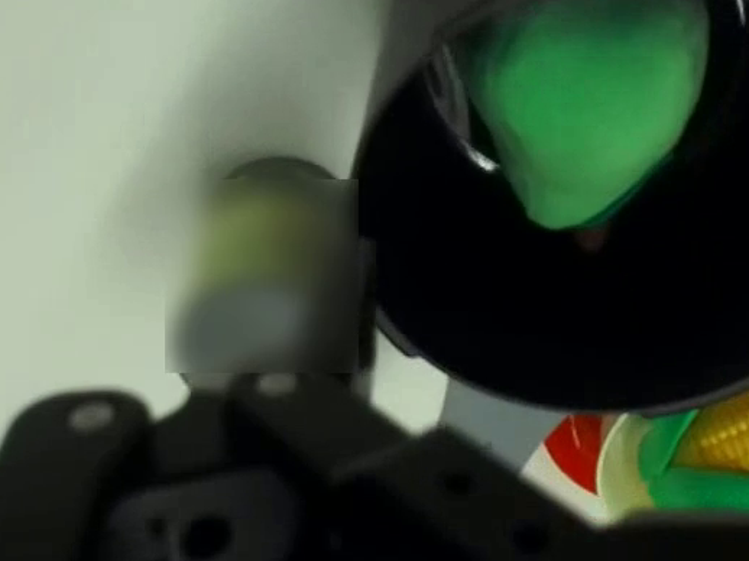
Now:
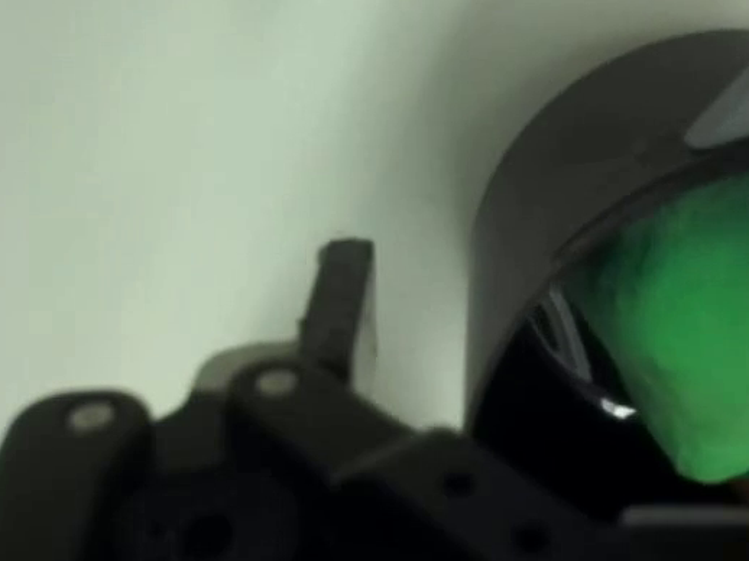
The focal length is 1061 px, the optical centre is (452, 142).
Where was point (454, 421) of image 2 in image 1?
[347, 163]
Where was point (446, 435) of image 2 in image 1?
on the gripper
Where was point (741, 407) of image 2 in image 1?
[575, 168]
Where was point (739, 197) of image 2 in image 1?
[591, 6]
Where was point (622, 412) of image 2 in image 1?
[488, 166]
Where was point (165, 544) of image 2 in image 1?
on the gripper
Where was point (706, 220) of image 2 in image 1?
[563, 21]
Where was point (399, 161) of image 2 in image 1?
out of view
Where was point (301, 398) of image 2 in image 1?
on the gripper
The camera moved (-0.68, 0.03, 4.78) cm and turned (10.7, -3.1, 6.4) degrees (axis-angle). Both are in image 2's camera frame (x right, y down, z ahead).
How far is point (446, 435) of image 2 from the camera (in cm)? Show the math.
Match in image 1: it moves with the camera, so can't triangulate
Estimated depth ~ 9.9 cm
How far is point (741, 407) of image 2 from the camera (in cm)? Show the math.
Match in image 1: (575, 168)
Lens distortion: small
With the camera's turn undone = (575, 168) rotated by (-10.7, 3.1, -6.4) degrees = (650, 352)
Parallax in x = 650 - 741 = -91 px
Pixels from centre = 650 - 452 = 198 px
Depth = (focal length * move right - pixels from centre * move ahead) / parallax = (1061 * (-0.68) - 198 * 4.78) / (-91) = (-721.48 - 946.44) / (-91) = -1667.92 / (-91) = 18.3 cm
